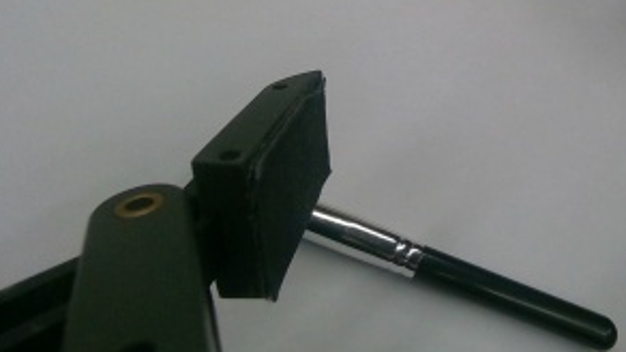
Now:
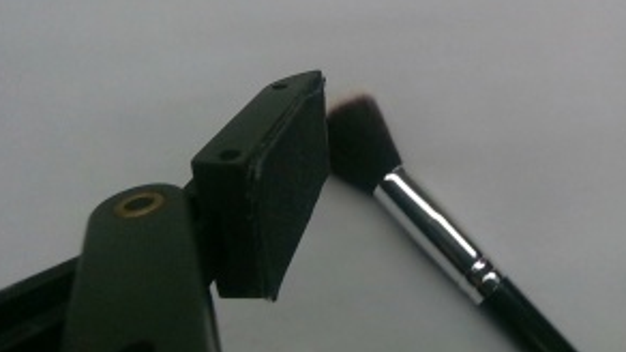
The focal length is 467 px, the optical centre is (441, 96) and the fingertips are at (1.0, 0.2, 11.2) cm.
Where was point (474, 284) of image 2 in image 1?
[402, 263]
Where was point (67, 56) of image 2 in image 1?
out of view
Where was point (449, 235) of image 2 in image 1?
[360, 231]
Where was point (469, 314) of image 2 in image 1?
[407, 290]
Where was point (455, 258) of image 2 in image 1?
[374, 249]
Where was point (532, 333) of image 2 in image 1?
[482, 286]
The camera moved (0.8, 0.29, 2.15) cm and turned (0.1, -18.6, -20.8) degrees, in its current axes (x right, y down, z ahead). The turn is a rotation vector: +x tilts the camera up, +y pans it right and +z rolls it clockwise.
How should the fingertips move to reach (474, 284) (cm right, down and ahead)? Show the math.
In image 1: (402, 263)
Lens distortion: small
With the camera's turn undone = (402, 263) rotated by (-0.1, 18.6, 20.8) degrees = (494, 267)
Shift in x = 494 − 474 = 20 px
Pixels from centre = 494 − 441 = 53 px
Depth = (focal length × move right − pixels from centre × move ahead) / shift = (467 × 0.8 − 53 × 2.15) / 20 = (373.6 − 113.95) / 20 = 259.65 / 20 = 13.0 cm
Right of the camera = (x − centre x) × depth / focal length = (474 − 441) × 13.0 / 467 = 0.9 cm
Down from the camera = (y − centre y) × depth / focal length = (284 − 96) × 13.0 / 467 = 5.2 cm
From the fingertips = (right, down, depth) − fingertips = (0.9, 5.2, 13.0) − (1.0, 0.2, 11.2) = (-0.1, 5.0, 1.8) cm
Between the fingers? no
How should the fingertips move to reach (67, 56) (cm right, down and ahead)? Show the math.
In image 1: out of view, so can't triangulate
Estimated depth ≈ 15.9 cm
Right of the camera ≈ -12.9 cm
Down from the camera ≈ -1.4 cm
From the fingertips = (right, down, depth) − fingertips = (-12.9, -1.4, 15.9) − (1.0, 0.2, 11.2) = (-13.9, -1.6, 4.7) cm
Between the fingers? no
